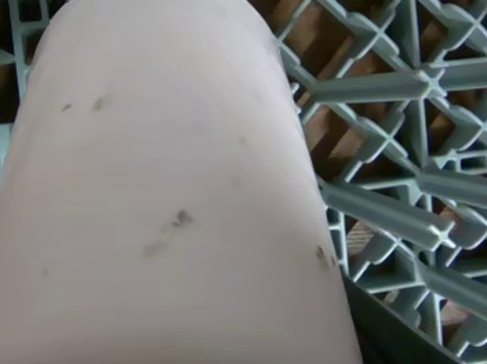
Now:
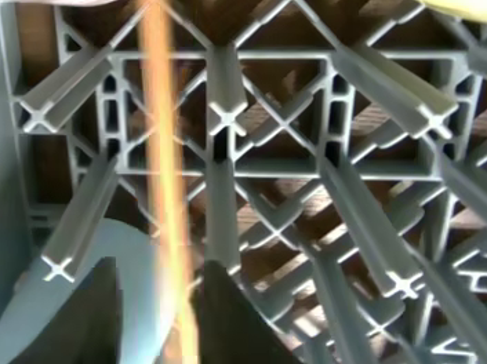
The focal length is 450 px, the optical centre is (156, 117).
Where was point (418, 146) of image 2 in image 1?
[398, 257]
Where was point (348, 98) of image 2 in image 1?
[340, 226]
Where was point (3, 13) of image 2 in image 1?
hidden
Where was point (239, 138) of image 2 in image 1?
hidden
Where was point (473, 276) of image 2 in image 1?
out of view
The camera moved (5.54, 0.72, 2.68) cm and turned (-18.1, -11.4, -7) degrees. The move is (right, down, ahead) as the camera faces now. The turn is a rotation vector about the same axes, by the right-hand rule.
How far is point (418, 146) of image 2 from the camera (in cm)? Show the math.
In image 1: (398, 257)
Lens distortion: small
Corrected for the turn = (398, 257) rotated by (18.1, 11.4, 7) degrees = (497, 155)
Parallax in x = 497 - 418 = 79 px
Pixels from centre = 497 - 156 = 341 px
Depth = (focal length × move right - pixels from centre × move ahead) / parallax = (450 × 5.54 - 341 × 2.68) / 79 = (2493 - 913.88) / 79 = 1579.12 / 79 = 20.0 cm
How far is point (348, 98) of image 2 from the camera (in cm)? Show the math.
In image 1: (340, 226)
Lens distortion: small
Corrected for the turn = (340, 226) rotated by (18.1, 11.4, 7) degrees = (439, 114)
Parallax in x = 439 - 348 = 91 px
Pixels from centre = 439 - 156 = 283 px
Depth = (focal length × move right - pixels from centre × move ahead) / parallax = (450 × 5.54 - 283 × 2.68) / 91 = (2493 - 758.44) / 91 = 1734.56 / 91 = 19.1 cm
